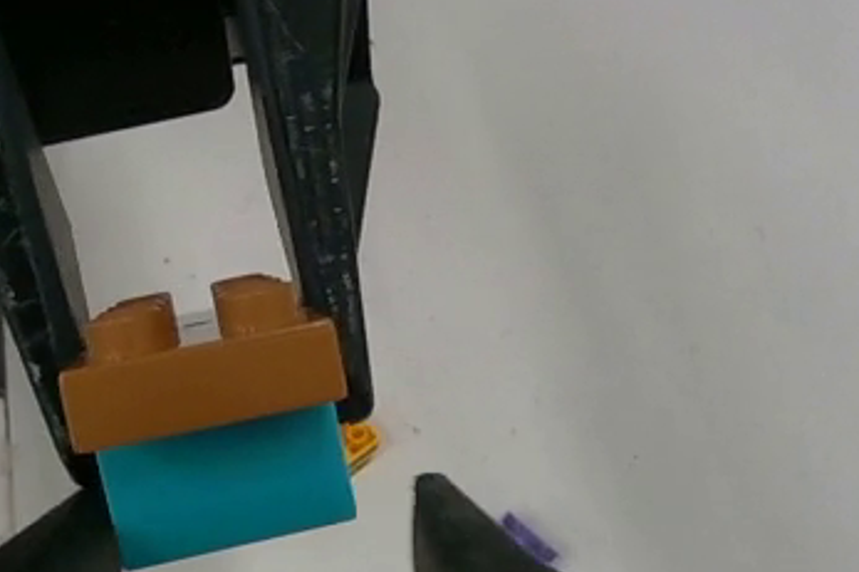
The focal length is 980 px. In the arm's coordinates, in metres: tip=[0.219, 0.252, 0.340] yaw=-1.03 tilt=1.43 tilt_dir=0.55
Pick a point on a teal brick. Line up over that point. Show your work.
Teal brick: at (221, 479)
Spot straight below the gripper: (268, 499)
Error right in the image ≈ -0.002 m
Error up in the image ≈ -0.008 m (measured parallel to the ground, though from here the point appears above the landing spot)
Image right, in the arm's axes = (cos(yaw), sin(yaw)) = (cos(-1.03), sin(-1.03)) = (0.515, -0.857)
Image up, in the arm's axes = (-sin(yaw), cos(yaw)) = (0.857, 0.515)
Move = error right × image right + error up × image up = -0.002 × (0.515, -0.857) + (-0.008) × (0.857, 0.515) = (-0.008, -0.002) m
Goal = tip + move = (0.219, 0.252) + (-0.008, -0.002) = (0.211, 0.250) m
Distance to move = √((-0.008)² + (-0.002)²) = 0.008 m
Already lined up (within 0.02 m)? 0.008 < 0.02, so yes
